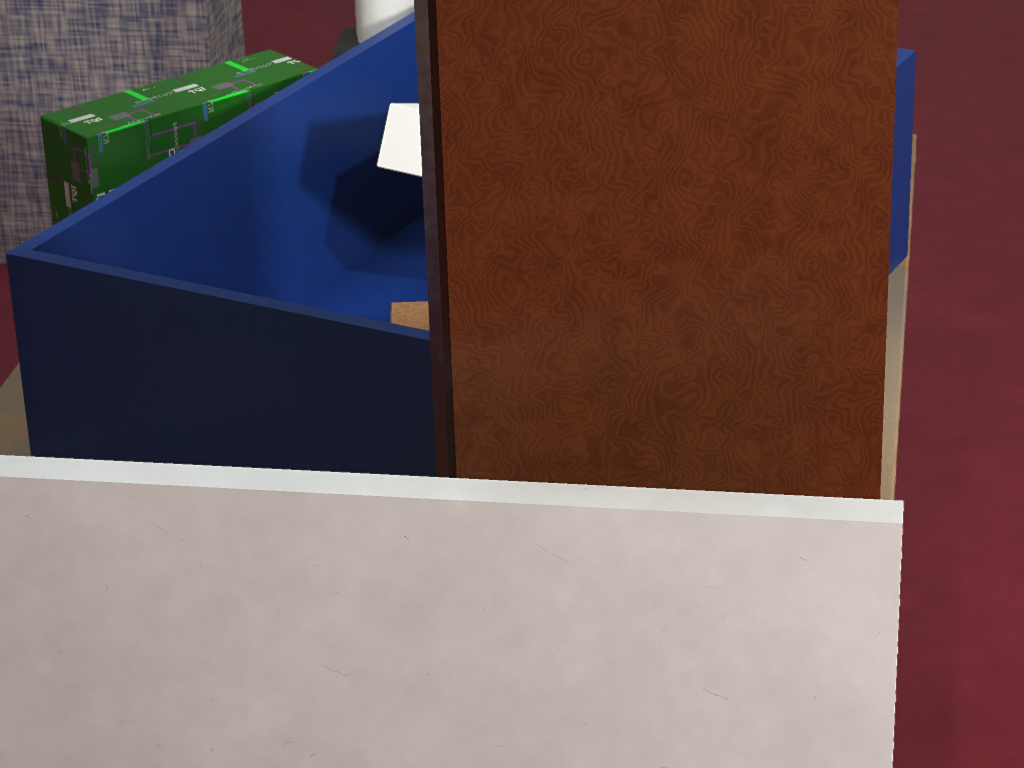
Operator: Which is closer to the camera if you compare point (478, 363) and point (369, 385)?
Options: point (369, 385) | point (478, 363)
Robot: point (478, 363)
Operator: what's the real distance point (79, 563) to point (276, 434)
Options: 0.5 metres | 0.8 metres
Robot: 0.5 metres
Operator: Camera distance of point (230, 202)?
Options: 1.9 metres | 0.7 metres | 1.1 metres | 3.2 metres
Robot: 1.9 metres
Operator: Depth estimate for point (285, 173), please.
Options: 2.0 metres | 4.3 metres | 9.2 metres
Robot: 2.0 metres
Operator: Estimate depth: point (367, 369).
Options: 5.2 metres | 2.9 metres | 1.6 metres
Robot: 1.6 metres
Operator: What distance is there between point (285, 173) and point (369, 385)?
Options: 0.8 metres | 0.4 metres
Robot: 0.4 metres
Operator: Verify: point (276, 434) has smaller depth from the camera than point (79, 563).
Options: Yes | No
Robot: No
